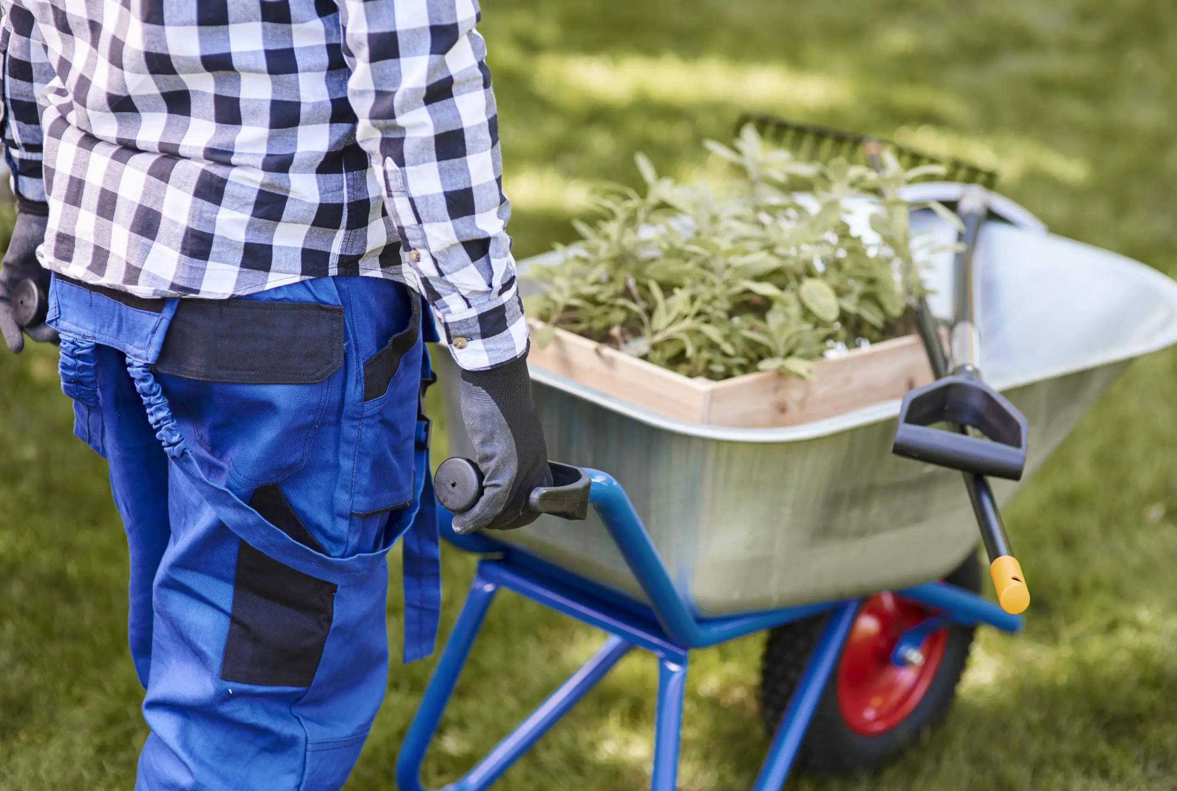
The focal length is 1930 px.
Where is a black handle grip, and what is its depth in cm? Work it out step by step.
Location: (539, 500)
Edge pixels: (433, 481), (587, 494)
Size in the image = √((587 − 433)² + (494 − 481)²) = 155 px
Physical size ≈ 17.0 cm
Distance = focal length × physical size / size in the image = 1930 × 17.0 / 155 = 211.7 cm
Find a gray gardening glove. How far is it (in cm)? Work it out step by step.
Location: (503, 447)
Edge pixels: (503, 365), (503, 527)
Size in the image = 527 − 365 = 162 px
Physical size ≈ 17.6 cm
Distance = focal length × physical size / size in the image = 1930 × 17.6 / 162 = 209.7 cm
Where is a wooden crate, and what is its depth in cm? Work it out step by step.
Location: (746, 389)
Edge pixels: (528, 361), (927, 383)
Size in the image = √((927 − 528)² + (383 − 361)²) = 400 px
Physical size ≈ 53.4 cm
Distance = focal length × physical size / size in the image = 1930 × 53.4 / 400 = 257.7 cm
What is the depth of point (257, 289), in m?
2.049
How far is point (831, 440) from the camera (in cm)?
238.8
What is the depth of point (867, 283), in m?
2.719
